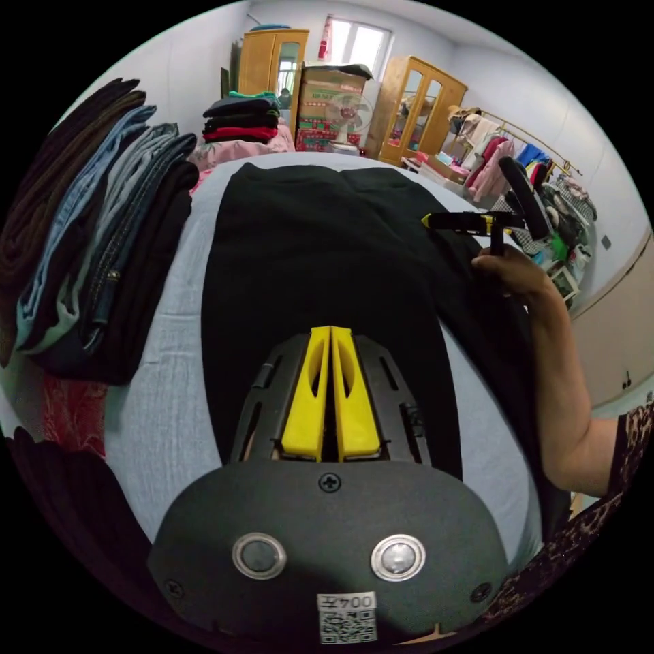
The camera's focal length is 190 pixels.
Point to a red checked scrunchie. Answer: I don't see any red checked scrunchie in this image.
Where in the image can you see any black pants? Answer: [320, 252]
The spot at pixel [174, 336] and the spot at pixel [223, 330]: distance? Report lengths in cm. Tell me briefly. Answer: Estimated: 6.4 centimetres.
